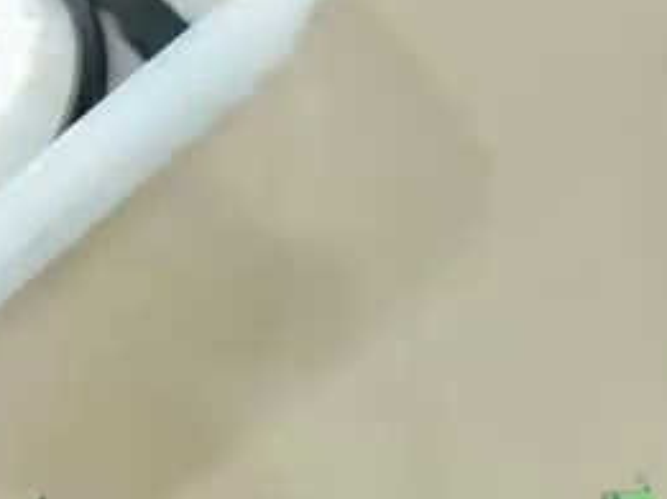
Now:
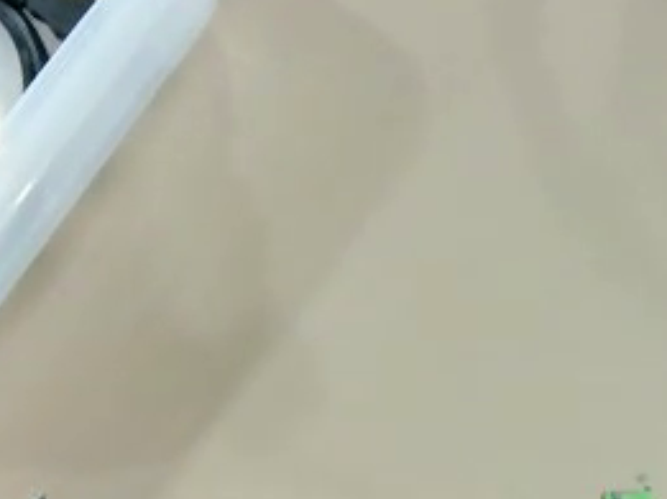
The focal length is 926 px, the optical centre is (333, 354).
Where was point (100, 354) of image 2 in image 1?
[97, 384]
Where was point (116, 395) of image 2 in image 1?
[104, 431]
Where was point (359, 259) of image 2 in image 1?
[387, 351]
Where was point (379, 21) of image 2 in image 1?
[467, 101]
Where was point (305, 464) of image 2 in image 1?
out of view
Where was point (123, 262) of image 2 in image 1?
[142, 293]
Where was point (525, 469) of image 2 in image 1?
out of view
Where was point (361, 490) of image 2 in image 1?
out of view
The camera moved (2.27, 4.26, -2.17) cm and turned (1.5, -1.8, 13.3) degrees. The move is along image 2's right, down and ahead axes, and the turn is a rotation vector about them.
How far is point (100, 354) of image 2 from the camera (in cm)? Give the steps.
Same point in image 1: (97, 384)
Lens distortion: small
With the camera's turn undone = (97, 384) rotated by (-1.5, 1.8, -13.3) degrees = (143, 458)
Shift in y = 458 - 354 = 104 px
Pixels from centre = 458 - 354 = 104 px
Depth = (focal length * move down - pixels from centre * move ahead) / shift = (926 * 4.26 - 104 * (-2.17)) / 104 = (3944.76 - (-225.68)) / 104 = 4170.44 / 104 = 40.1 cm
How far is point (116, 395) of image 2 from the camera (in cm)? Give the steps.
Same point in image 1: (104, 431)
Lens distortion: small
With the camera's turn undone = (104, 431) rotated by (-1.5, 1.8, -13.3) degrees = (160, 502)
Shift in y = 502 - 395 = 107 px
Pixels from centre = 502 - 354 = 148 px
Depth = (focal length * move down - pixels from centre * move ahead) / shift = (926 * 4.26 - 148 * (-2.17)) / 107 = (3944.76 - (-321.16)) / 107 = 4265.92 / 107 = 39.9 cm
